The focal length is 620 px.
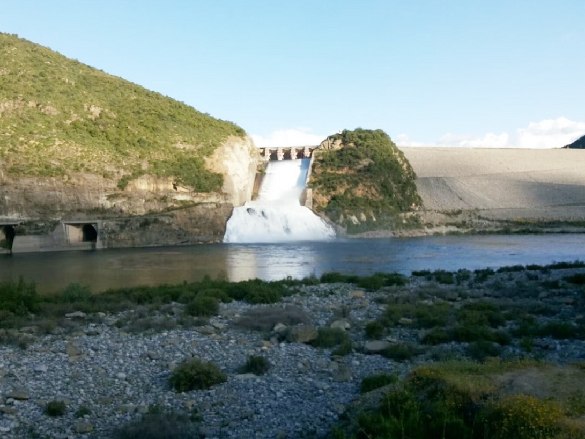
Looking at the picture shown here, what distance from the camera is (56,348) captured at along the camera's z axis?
46.3 feet

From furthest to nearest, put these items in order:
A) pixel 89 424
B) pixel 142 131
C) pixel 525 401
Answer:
pixel 142 131, pixel 89 424, pixel 525 401

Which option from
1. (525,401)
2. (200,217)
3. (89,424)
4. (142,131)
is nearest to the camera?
(525,401)

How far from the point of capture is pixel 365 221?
61.9m

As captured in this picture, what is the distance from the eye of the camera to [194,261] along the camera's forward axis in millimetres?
39639

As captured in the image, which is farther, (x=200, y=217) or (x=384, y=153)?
(x=384, y=153)

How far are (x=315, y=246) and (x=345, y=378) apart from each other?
38.5 meters

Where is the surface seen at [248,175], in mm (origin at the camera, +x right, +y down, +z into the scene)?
(-4817, -4786, 68254)

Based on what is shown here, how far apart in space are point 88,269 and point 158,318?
68.2 feet

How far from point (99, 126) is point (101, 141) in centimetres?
313

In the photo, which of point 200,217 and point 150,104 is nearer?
point 200,217

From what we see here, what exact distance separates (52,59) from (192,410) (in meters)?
77.9

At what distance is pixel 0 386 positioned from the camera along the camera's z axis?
11196 millimetres

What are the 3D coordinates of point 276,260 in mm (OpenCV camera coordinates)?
(-973, 2565, 38990)

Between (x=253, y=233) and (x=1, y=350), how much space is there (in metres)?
42.5

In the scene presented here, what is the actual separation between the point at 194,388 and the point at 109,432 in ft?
6.95

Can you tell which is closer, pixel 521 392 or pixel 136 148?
pixel 521 392

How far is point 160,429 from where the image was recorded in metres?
8.87

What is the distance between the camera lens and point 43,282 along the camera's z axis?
3029 cm

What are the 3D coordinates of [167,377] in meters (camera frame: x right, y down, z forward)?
(-2.39, 3.00, 11.88)

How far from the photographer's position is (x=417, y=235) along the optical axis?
5888cm

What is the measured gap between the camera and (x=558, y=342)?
44.7 ft

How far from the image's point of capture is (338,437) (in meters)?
7.57
